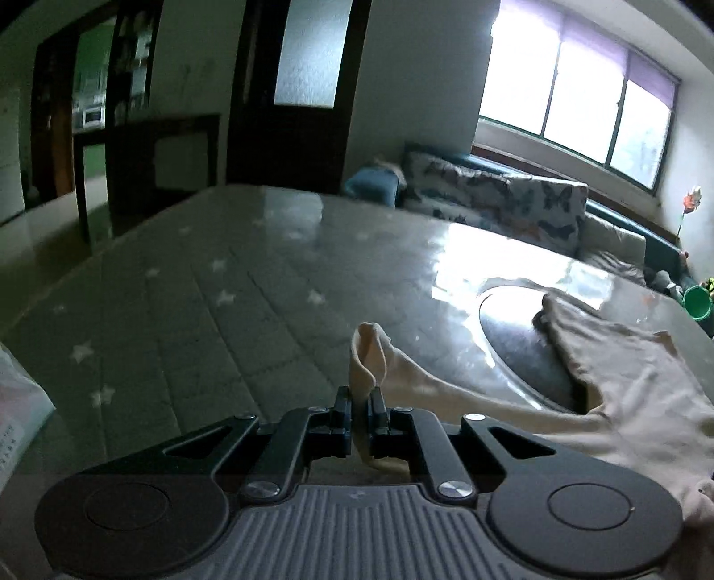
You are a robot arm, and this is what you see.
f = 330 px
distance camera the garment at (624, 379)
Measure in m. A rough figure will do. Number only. 0.29
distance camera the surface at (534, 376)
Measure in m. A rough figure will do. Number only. 0.28
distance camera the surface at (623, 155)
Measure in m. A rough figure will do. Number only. 2.07
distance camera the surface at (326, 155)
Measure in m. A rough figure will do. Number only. 2.13
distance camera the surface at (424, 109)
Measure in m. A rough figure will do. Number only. 1.75
